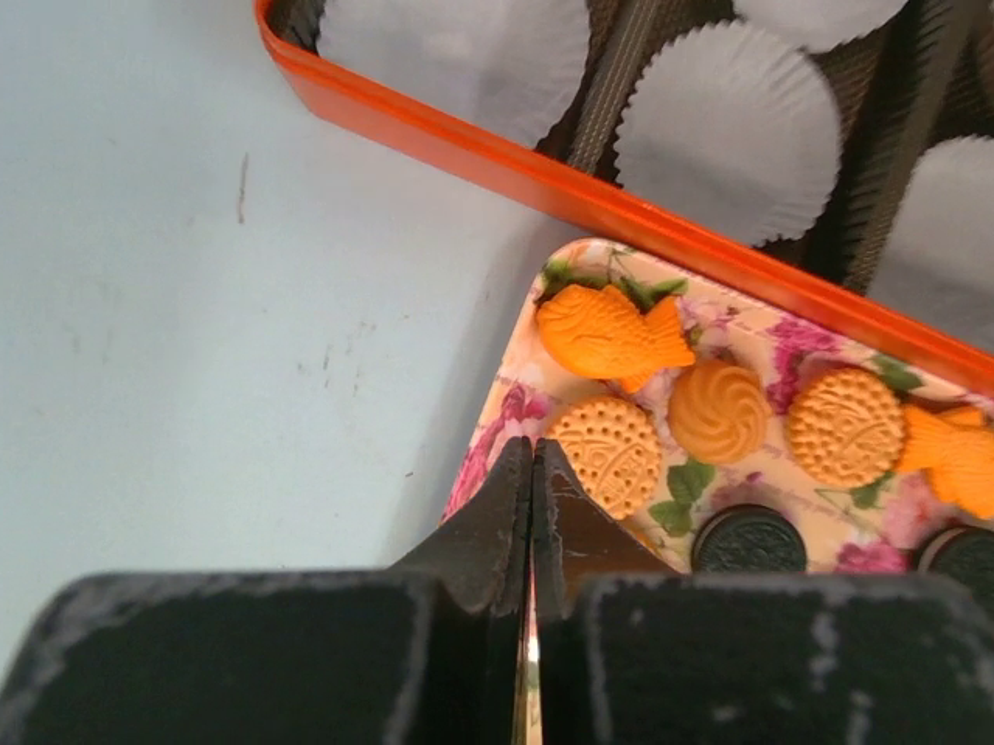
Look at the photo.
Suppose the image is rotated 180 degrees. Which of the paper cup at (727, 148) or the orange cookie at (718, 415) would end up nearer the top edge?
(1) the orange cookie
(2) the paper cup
1
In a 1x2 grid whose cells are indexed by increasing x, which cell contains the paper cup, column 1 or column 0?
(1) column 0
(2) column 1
2
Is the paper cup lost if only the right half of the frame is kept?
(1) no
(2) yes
1
